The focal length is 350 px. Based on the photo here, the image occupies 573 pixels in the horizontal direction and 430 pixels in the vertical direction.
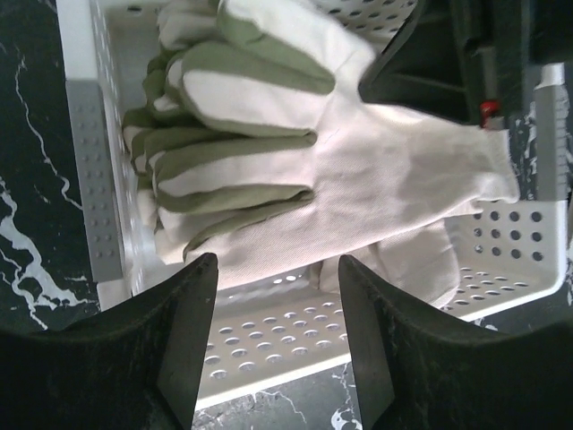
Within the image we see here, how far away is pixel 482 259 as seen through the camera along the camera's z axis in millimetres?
290

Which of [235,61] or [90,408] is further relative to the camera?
[235,61]

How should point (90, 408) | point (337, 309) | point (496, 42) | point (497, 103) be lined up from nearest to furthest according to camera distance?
point (90, 408) → point (496, 42) → point (497, 103) → point (337, 309)

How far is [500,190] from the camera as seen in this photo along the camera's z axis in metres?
0.243

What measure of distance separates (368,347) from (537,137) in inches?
9.72

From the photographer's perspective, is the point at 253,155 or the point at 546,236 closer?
the point at 253,155

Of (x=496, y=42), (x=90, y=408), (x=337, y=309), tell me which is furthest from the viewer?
(x=337, y=309)

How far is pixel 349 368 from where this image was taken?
285 millimetres

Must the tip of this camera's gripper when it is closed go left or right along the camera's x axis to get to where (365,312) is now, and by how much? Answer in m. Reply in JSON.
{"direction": "right", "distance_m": 0.026}

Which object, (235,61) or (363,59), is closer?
(235,61)

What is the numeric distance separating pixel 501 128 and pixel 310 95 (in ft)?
0.325

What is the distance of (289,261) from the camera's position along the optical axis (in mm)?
202

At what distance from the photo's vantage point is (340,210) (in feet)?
0.702

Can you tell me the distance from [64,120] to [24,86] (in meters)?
0.026

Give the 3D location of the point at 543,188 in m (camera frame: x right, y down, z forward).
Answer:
(0.191, -0.022, 0.252)

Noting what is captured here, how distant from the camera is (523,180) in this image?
0.265 metres

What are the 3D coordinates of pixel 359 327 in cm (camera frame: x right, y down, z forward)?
(2.5, 3.5, 11.1)

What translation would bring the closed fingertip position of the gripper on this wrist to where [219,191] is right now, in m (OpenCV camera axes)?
(-0.031, -0.033, 0.038)

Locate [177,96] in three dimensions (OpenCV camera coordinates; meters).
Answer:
(-0.051, -0.061, 0.175)

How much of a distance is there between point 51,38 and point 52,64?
0.015m

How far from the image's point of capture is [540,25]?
0.135 metres

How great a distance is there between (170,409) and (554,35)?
0.609 ft

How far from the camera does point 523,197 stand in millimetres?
264

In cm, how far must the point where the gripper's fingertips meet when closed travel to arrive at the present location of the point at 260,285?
10.8

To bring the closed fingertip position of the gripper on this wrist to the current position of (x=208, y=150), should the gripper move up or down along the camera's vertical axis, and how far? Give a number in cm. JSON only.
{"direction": "up", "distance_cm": 5.4}

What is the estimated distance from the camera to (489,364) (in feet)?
0.151

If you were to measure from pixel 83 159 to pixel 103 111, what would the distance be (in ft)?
0.068
